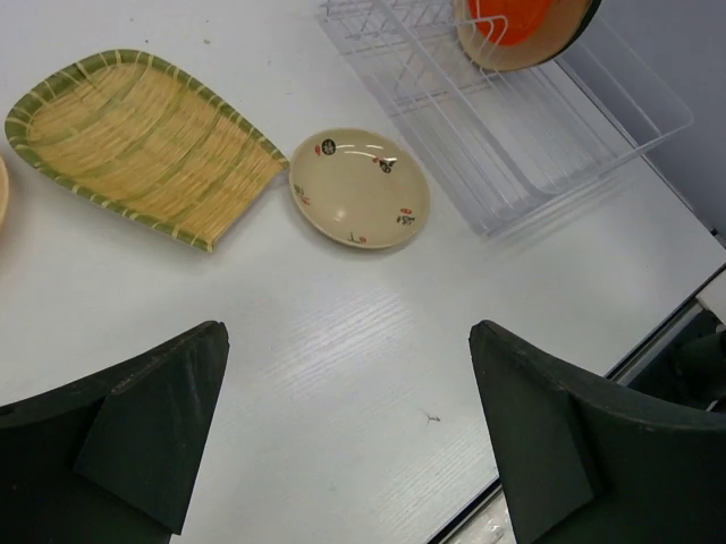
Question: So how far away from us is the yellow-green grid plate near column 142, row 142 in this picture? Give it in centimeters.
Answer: 42 cm

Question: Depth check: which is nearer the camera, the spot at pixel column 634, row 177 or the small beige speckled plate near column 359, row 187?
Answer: the small beige speckled plate near column 359, row 187

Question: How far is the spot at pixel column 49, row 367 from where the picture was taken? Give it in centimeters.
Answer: 32 cm

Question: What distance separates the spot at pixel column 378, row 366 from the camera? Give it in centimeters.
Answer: 40 cm

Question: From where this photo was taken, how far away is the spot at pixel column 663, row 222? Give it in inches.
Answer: 24 in

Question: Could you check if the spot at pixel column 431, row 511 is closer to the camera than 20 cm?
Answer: no

